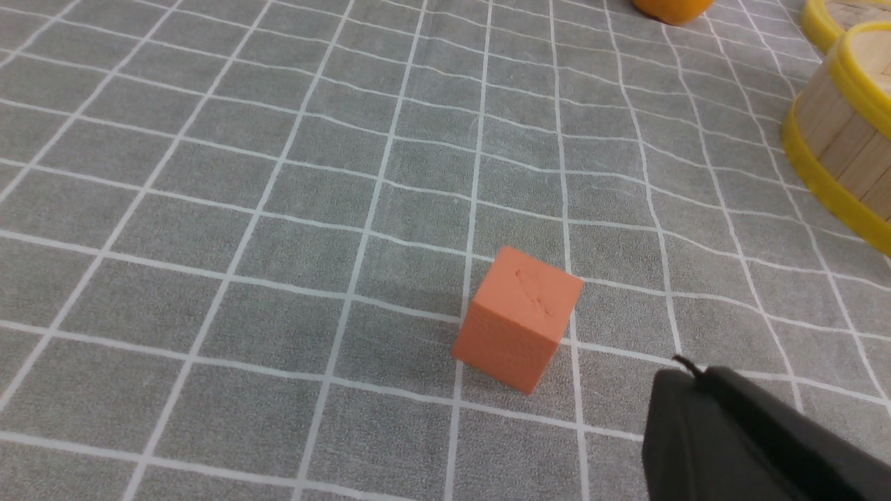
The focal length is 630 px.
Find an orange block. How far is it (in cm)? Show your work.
Position in the image: (519, 319)
Edge pixels: (490, 376), (544, 262)
Apparent size = sqrt((544 - 490)^2 + (376 - 262)^2) = 126 px
True size: about 4.7 cm
Distance from the camera = focal length * true size / apparent size = 630 * 4.7 / 126 = 23.5 cm
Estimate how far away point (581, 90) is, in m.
0.41
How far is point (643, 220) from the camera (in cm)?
32.8
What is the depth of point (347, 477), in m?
0.20
